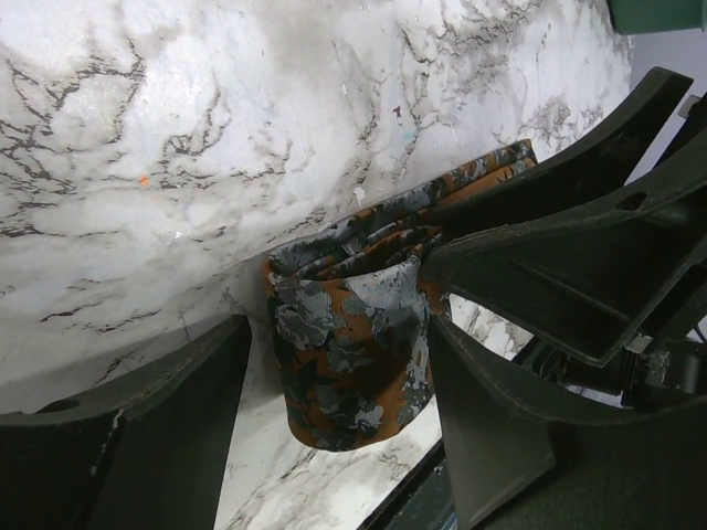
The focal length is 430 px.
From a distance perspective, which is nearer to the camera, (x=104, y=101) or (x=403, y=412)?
(x=104, y=101)

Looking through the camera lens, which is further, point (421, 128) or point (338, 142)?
point (421, 128)

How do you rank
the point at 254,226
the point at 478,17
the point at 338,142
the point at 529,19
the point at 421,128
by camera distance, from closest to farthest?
the point at 254,226 → the point at 338,142 → the point at 421,128 → the point at 478,17 → the point at 529,19

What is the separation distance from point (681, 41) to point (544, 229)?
0.635 meters

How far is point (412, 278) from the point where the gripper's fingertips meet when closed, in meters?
0.031

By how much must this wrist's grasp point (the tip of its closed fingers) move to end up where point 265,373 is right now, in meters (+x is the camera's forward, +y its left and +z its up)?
(0.016, 0.028, -0.021)

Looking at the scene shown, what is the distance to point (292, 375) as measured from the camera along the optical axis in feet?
0.482

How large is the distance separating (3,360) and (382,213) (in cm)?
14.5

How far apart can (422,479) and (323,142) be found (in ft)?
0.758

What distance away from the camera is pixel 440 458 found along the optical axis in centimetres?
30.5

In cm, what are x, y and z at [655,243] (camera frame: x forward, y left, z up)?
(15.1, -10.5, 0.9)

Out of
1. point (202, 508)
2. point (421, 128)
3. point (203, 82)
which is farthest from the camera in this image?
point (421, 128)

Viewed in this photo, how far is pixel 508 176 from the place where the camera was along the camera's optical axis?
11.47 inches

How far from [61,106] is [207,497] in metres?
0.102

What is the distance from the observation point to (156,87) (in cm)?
11.9

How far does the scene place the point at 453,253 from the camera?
17.2cm

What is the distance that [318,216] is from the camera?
0.574 ft

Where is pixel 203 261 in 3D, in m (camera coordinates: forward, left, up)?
(0.138, 0.049, 0.003)

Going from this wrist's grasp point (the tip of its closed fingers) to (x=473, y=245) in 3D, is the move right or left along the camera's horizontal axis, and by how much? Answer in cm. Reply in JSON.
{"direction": "right", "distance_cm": 5.2}

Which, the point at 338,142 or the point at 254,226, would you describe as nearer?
the point at 254,226

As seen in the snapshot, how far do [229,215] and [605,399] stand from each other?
19.42 inches

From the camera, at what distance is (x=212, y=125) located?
0.439 ft

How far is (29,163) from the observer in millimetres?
100

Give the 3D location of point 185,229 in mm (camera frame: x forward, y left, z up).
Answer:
(132, 53, 13)

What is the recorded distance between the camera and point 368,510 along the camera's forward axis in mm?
237

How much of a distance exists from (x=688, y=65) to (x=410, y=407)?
2.266 feet

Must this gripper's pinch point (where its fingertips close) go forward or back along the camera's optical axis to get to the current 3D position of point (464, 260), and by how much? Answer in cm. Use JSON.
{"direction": "forward", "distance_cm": 2.2}
